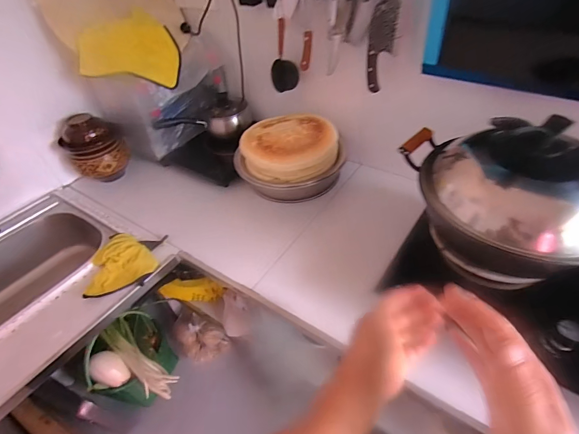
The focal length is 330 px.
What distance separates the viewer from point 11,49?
0.988 m

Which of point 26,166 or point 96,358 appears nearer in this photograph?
point 26,166

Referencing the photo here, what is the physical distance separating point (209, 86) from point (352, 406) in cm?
120.3

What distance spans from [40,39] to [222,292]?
0.948m

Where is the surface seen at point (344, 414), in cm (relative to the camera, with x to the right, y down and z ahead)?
(5.1, 18.2, 30.5)

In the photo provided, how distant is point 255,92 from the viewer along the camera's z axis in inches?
45.35

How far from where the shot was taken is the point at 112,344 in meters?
1.240

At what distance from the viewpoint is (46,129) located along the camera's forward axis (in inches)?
44.07

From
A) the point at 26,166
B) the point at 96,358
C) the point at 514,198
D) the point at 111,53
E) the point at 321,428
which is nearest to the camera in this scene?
the point at 321,428

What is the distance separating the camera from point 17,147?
106.2 cm

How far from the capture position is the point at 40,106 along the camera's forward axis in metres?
1.088

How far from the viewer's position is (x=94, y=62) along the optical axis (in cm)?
96.2

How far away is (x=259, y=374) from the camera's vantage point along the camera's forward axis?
4.375 ft

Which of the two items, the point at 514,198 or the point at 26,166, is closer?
the point at 514,198

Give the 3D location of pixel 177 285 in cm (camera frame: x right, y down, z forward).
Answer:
(-37.9, 23.2, 115.4)

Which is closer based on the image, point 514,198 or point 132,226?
point 514,198

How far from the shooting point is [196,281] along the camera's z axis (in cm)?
113.6

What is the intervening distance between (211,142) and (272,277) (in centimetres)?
60.1

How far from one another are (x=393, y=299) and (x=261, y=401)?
3.951 feet

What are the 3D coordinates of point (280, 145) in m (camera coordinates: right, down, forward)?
(-0.023, -0.199, 0.931)

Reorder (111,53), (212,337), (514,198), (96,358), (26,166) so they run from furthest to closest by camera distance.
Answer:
(212,337) > (96,358) > (26,166) > (111,53) > (514,198)

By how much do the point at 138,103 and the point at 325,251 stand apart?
728mm

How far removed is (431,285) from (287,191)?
0.545 m
